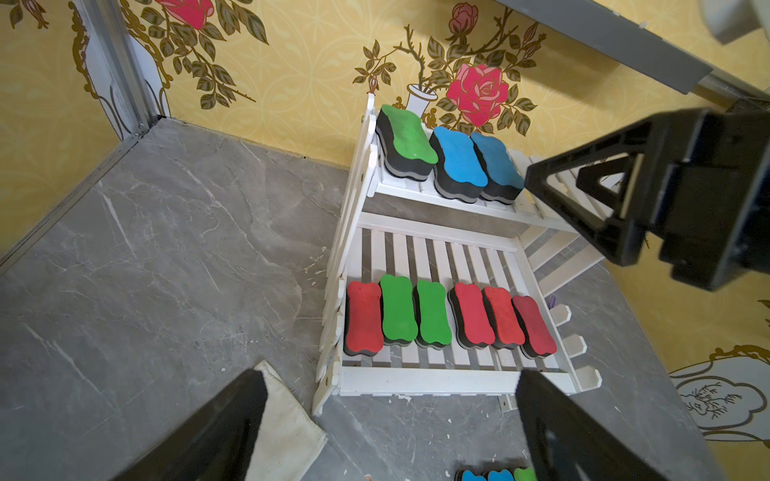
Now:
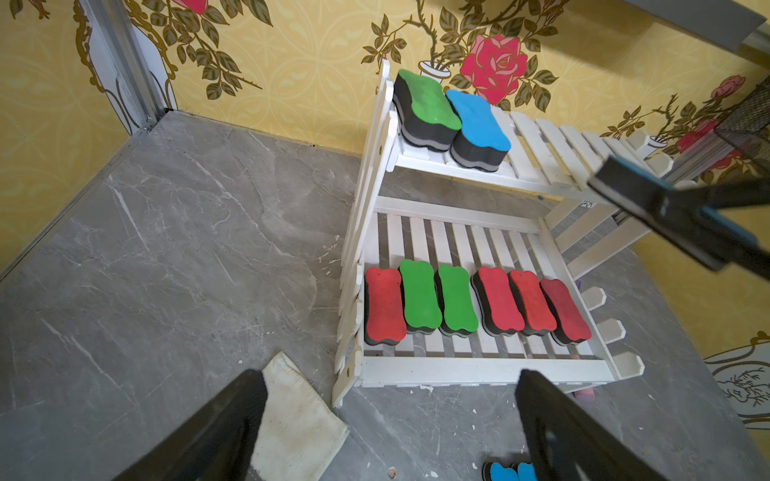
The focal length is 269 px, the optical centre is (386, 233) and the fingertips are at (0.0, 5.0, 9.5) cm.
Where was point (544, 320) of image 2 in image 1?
[513, 334]
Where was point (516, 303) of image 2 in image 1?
[488, 318]
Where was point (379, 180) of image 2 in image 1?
[361, 203]
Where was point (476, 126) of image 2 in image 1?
[458, 163]
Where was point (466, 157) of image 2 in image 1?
[447, 190]
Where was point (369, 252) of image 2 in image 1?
[351, 266]
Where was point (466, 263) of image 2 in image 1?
[444, 279]
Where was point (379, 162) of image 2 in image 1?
[361, 187]
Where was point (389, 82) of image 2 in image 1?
[372, 116]
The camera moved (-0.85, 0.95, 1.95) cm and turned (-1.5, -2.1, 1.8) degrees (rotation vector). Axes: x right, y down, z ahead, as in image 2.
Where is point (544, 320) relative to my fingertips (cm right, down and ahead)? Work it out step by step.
In image 1: (513, 334)
Lens distortion: small
With the camera's turn undone = (513, 334) rotated by (1.5, 2.1, -1.8) degrees = (527, 324)
Shift in x = 527 - 544 = -17 px
Pixels from centre = 527 - 386 = 141 px
Depth = (focal length * move right - pixels from centre * move ahead) / shift = (269 * (-0.85) - 141 * 1.95) / (-17) = (-228.65 - 274.95) / (-17) = -503.6 / (-17) = 29.6 cm
Right of the camera: about 17.4 cm
Down from the camera: about 8.9 cm
From the fingertips = (right, down, depth) - fingertips = (17.4, 8.9, 29.6) - (0.0, 5.0, 9.5) = (17.4, 3.9, 20.1) cm
If I closed now, would that point be between the fingertips? no
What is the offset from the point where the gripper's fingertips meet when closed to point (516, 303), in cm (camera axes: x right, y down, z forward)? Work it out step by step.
In image 1: (488, 318)
Lens distortion: small
With the camera's turn undone = (488, 318) rotated by (1.5, 2.1, -1.8) degrees = (501, 308)
Shift in x = 501 - 516 = -15 px
Pixels from centre = 501 - 386 = 115 px
Depth = (focal length * move right - pixels from centre * move ahead) / shift = (269 * (-0.85) - 115 * 1.95) / (-15) = (-228.65 - 224.25) / (-15) = -452.9 / (-15) = 30.2 cm
Right of the camera: about 14.6 cm
Down from the camera: about 7.3 cm
From the fingertips = (right, down, depth) - fingertips = (14.6, 7.3, 30.2) - (0.0, 5.0, 9.5) = (14.6, 2.3, 20.7) cm
If I closed now, would that point be between the fingertips? no
